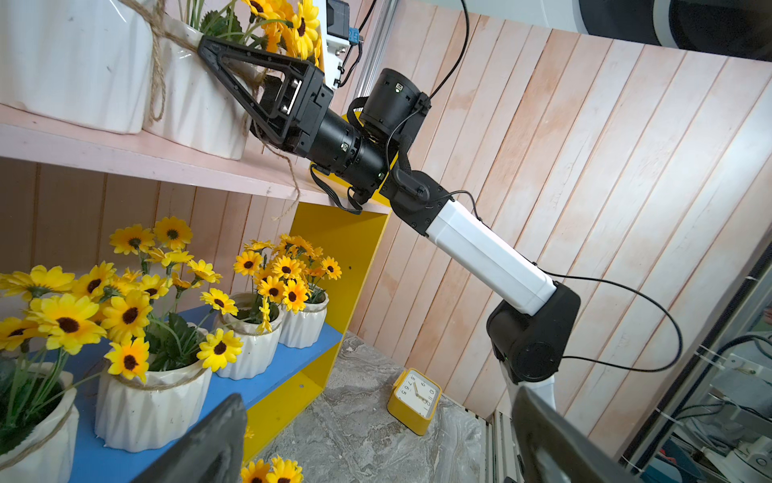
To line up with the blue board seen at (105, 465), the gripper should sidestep left.
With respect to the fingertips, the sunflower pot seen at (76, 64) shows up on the left side of the frame.
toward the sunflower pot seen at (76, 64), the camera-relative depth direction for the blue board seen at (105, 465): closer
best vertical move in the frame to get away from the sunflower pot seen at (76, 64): down
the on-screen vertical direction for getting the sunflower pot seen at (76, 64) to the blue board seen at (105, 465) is down
